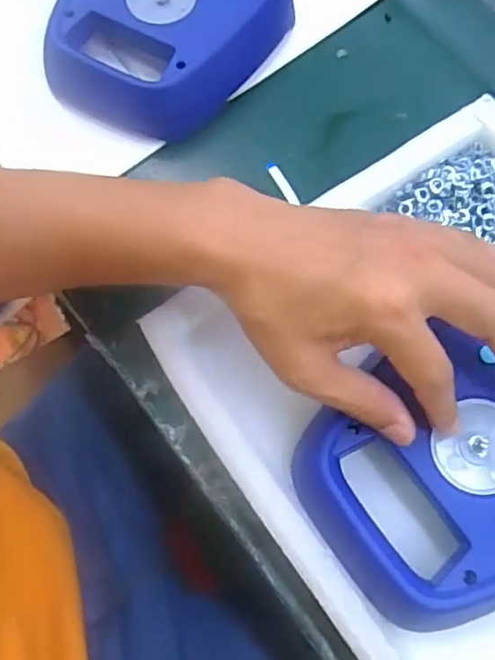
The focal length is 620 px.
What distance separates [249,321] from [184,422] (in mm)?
129

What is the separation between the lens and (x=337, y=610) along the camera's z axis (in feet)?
1.07

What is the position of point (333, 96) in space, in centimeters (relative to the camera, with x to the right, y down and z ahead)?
(6.9, -18.4, 48.2)

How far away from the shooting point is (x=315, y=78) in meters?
0.49

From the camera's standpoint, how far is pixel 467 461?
33.1 cm

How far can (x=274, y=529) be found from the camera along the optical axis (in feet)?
1.13

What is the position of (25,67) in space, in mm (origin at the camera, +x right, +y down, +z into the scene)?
(-337, -403, 978)

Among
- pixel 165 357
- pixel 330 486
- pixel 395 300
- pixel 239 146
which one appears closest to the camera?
pixel 395 300

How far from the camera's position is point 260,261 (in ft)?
0.98

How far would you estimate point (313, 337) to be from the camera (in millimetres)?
292

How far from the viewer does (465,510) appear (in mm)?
322

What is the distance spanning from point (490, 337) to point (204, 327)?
0.18 m

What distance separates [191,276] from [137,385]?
12.2 cm

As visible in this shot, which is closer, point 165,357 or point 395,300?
point 395,300

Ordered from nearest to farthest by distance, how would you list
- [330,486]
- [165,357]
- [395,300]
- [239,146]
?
[395,300]
[330,486]
[165,357]
[239,146]

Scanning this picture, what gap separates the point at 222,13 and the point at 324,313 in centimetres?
29.4

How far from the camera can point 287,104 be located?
48.0 centimetres

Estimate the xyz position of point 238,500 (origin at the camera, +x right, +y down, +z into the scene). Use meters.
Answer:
(-0.005, 0.107, 0.387)

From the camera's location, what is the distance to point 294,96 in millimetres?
481

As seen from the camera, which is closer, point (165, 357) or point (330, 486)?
point (330, 486)

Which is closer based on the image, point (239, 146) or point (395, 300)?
point (395, 300)

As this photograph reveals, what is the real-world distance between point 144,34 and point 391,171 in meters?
0.21

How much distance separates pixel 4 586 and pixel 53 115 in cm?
81.9
